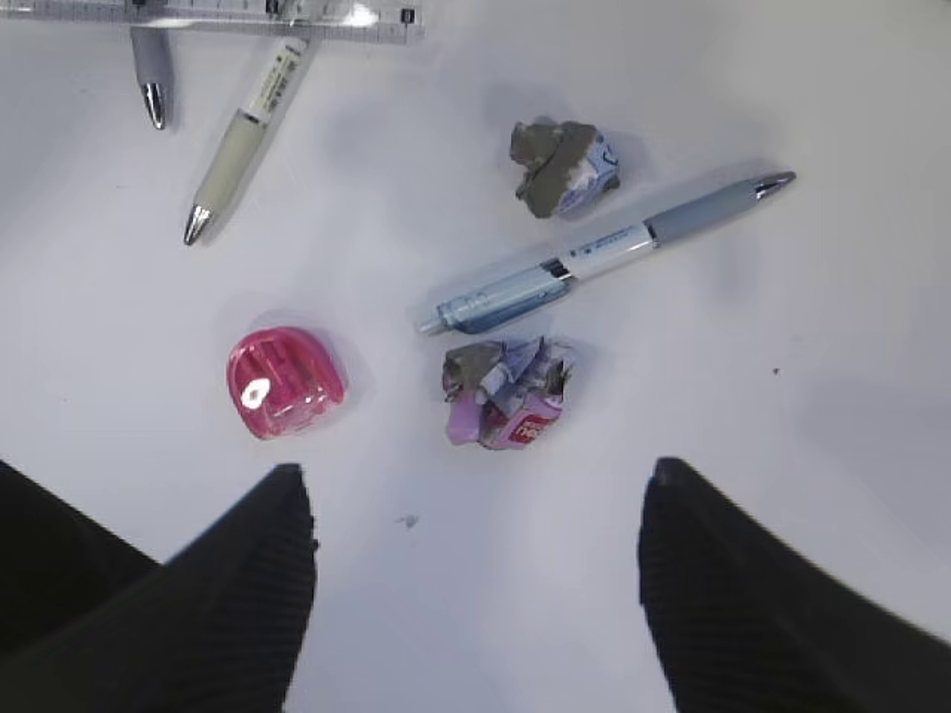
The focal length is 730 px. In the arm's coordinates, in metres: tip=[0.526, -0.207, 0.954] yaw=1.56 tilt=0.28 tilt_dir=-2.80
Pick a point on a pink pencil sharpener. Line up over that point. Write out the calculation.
Pink pencil sharpener: pixel (286, 382)
Going straight down, the gripper lands at: (503, 328)
Offset right in the picture ~ -0.081 m
Offset up in the picture ~ -0.020 m
Picture right, in the arm's axes = (cos(yaw), sin(yaw)) = (cos(1.56), sin(1.56)) = (0.011, 1.000)
Picture up, in the arm's axes = (-sin(yaw), cos(yaw)) = (-1.000, 0.011)
Move = offset right * picture right + offset up * picture up = -0.081 * (0.011, 1.000) + (-0.020) * (-1.000, 0.011) = (0.019, -0.081) m
New position = tip + move = (0.526, -0.207) + (0.019, -0.081) = (0.545, -0.288) m
Length of the move = sqrt(0.019**2 + (-0.081)**2) = 0.083 m
Already lined up (within 0.02 m)? 0.083 >= 0.02, so no
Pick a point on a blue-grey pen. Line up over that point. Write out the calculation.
Blue-grey pen: pixel (516, 296)
Going straight down, the gripper lands at: (503, 328)
Offset right in the picture ~ 0.005 m
Offset up in the picture ~ 0.013 m
Picture right, in the arm's axes = (cos(yaw), sin(yaw)) = (cos(1.56), sin(1.56)) = (0.011, 1.000)
Picture up, in the arm's axes = (-sin(yaw), cos(yaw)) = (-1.000, 0.011)
Move = offset right * picture right + offset up * picture up = 0.005 * (0.011, 1.000) + 0.013 * (-1.000, 0.011) = (-0.013, 0.005) m
New position = tip + move = (0.526, -0.207) + (-0.013, 0.005) = (0.513, -0.202) m
Length of the move = sqrt((-0.013)**2 + 0.005**2) = 0.014 m
Already lined up (within 0.02 m)? 0.014 < 0.02, so yes
